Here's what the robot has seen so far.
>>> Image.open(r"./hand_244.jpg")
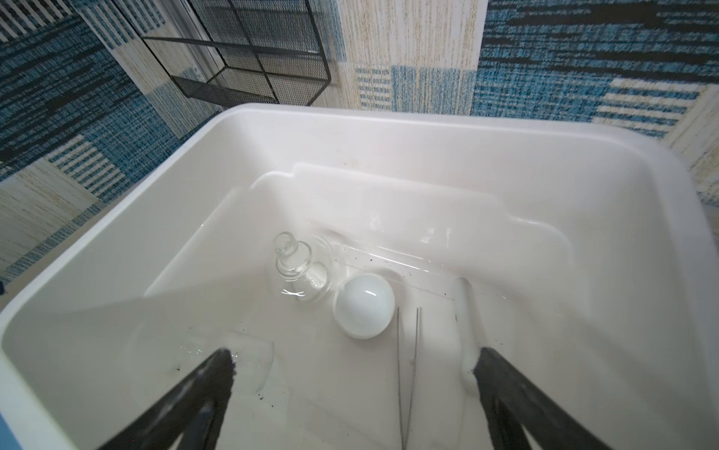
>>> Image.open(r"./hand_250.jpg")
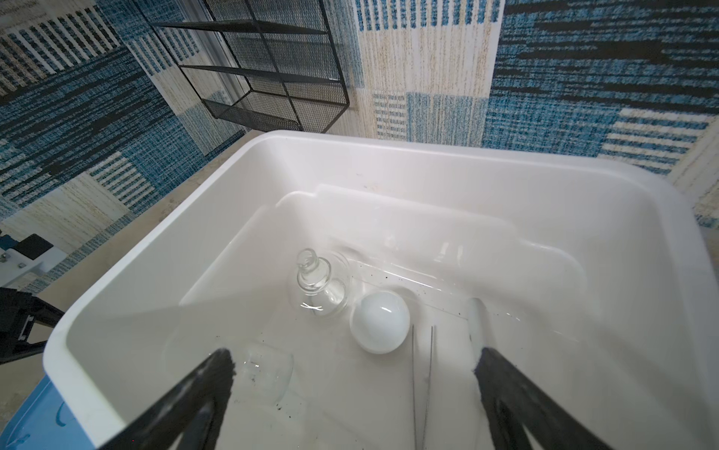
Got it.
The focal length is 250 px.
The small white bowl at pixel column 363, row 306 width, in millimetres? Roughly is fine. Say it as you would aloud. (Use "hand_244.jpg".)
sixty-nine millimetres
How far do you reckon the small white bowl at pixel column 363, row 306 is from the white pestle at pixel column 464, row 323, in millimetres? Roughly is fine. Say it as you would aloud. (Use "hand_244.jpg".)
one hundred four millimetres
